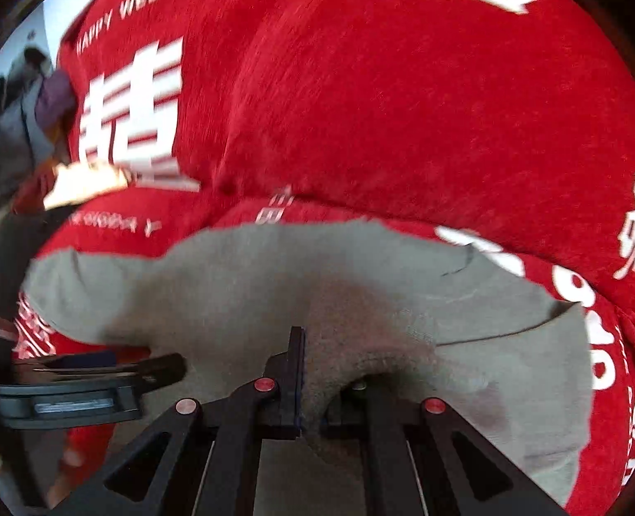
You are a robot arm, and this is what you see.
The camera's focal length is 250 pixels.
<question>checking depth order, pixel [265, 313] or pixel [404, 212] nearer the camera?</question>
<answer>Pixel [265, 313].</answer>
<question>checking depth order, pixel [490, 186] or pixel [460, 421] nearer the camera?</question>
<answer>Pixel [460, 421].</answer>
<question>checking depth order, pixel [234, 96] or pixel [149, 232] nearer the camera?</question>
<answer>Pixel [234, 96].</answer>
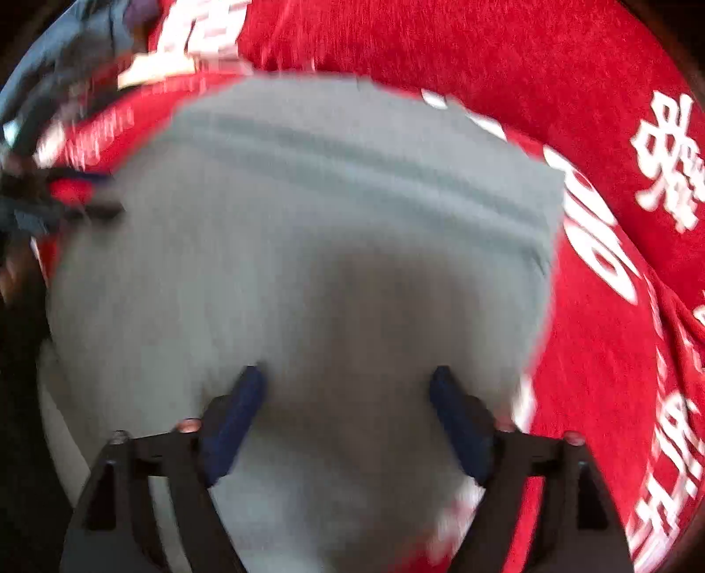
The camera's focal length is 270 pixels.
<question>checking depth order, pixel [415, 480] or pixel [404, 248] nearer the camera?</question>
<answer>Pixel [415, 480].</answer>
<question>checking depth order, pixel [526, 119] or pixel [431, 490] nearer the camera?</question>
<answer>Pixel [431, 490].</answer>
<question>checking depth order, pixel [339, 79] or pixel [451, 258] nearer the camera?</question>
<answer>Pixel [451, 258].</answer>
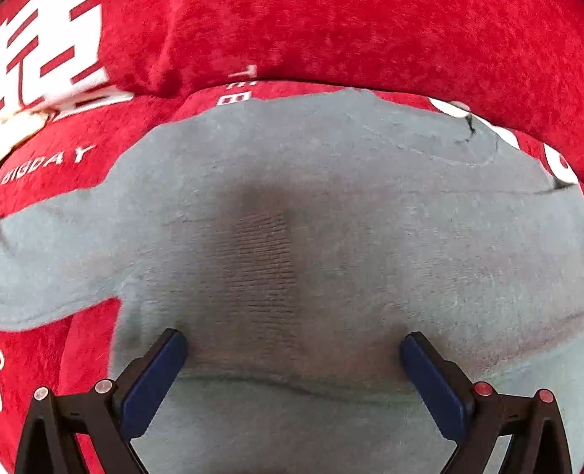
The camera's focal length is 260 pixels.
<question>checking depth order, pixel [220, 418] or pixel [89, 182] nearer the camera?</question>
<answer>Pixel [220, 418].</answer>
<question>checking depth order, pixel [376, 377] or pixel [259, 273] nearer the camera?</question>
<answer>Pixel [376, 377].</answer>
